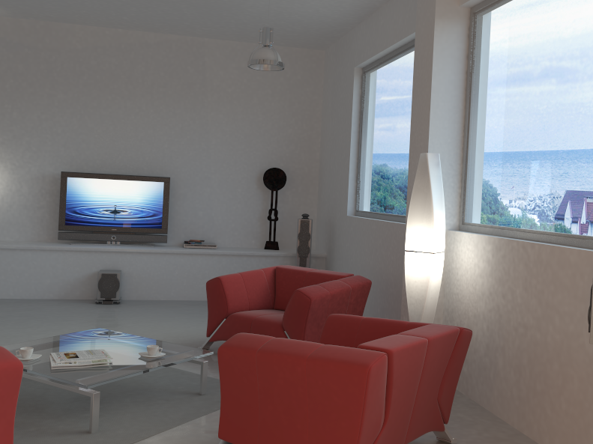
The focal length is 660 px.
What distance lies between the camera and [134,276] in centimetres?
844

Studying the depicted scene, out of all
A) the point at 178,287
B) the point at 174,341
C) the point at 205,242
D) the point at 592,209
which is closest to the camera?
the point at 592,209

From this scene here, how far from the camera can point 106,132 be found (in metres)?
8.85

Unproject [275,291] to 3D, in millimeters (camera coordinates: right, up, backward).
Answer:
(-194, -649, -6236)

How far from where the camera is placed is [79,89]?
875 cm

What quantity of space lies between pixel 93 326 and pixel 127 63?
3783 mm

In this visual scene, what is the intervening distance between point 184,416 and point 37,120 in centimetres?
576

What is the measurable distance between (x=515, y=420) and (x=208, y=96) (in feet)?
20.6

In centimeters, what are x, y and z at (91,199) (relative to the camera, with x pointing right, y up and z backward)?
(-263, 29, -862)

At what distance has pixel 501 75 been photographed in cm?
480

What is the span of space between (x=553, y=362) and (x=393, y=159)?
11.2 feet

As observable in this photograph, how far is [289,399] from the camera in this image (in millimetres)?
3208

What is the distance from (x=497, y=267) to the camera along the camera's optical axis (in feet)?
14.9

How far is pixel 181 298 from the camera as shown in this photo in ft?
28.1

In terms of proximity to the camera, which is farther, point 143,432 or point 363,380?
point 143,432

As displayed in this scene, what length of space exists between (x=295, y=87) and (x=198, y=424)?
6144 millimetres

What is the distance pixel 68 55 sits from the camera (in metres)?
8.69

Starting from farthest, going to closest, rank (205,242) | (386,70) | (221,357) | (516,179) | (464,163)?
(205,242)
(386,70)
(464,163)
(516,179)
(221,357)

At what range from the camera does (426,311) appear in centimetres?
484

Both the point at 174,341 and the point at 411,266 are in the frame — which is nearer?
the point at 411,266

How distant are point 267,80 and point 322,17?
180cm

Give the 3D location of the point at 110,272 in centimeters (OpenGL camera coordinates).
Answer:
(-223, -61, -807)

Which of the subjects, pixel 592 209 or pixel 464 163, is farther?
pixel 464 163
